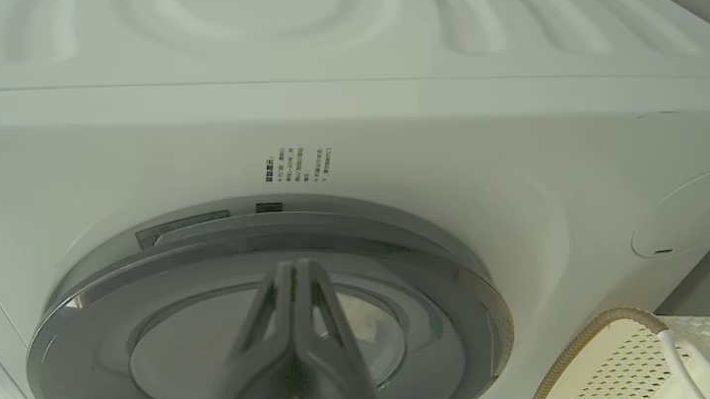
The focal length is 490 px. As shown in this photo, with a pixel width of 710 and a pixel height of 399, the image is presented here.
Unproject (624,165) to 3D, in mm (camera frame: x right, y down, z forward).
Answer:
(209, -27, 404)

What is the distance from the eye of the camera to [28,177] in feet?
0.981

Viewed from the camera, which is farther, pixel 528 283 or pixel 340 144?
pixel 528 283

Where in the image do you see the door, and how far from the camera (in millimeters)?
[95,343], 392 millimeters

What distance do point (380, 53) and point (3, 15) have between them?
31.6cm

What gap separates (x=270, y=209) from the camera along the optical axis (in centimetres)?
36.2

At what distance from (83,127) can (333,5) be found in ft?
0.866

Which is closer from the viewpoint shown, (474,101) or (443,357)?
(474,101)

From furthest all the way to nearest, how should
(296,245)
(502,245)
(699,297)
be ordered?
(699,297) > (502,245) > (296,245)

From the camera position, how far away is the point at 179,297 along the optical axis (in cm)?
37.5

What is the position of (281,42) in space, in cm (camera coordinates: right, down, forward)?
(-6.1, -12.6, 38.9)

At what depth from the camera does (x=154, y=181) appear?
1.058 ft

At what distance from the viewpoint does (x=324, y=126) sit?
0.323m

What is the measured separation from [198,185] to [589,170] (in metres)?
0.299

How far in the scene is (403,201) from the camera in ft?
1.242

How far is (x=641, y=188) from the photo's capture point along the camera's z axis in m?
0.428

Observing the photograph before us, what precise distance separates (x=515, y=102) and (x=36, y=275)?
39.1 centimetres

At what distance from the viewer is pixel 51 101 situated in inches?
11.45
